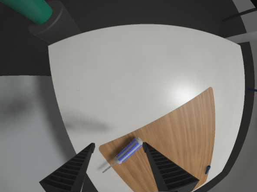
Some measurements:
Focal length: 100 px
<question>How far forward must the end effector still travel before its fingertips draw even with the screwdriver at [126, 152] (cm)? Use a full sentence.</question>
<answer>The forward distance from the fingertips along the tool axis to the screwdriver at [126, 152] is 3.3 centimetres.</answer>
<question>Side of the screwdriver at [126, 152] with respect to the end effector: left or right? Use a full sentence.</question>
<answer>In the photo, the screwdriver at [126, 152] is found to the right of the gripper.</answer>
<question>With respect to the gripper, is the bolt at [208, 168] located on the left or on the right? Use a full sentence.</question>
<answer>Relative to the end effector, the bolt at [208, 168] falls on the right.</answer>
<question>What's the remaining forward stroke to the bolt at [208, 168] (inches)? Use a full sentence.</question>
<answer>Measured along the approach axis, the fingertips are short of the bolt at [208, 168] by 2.3 inches.</answer>
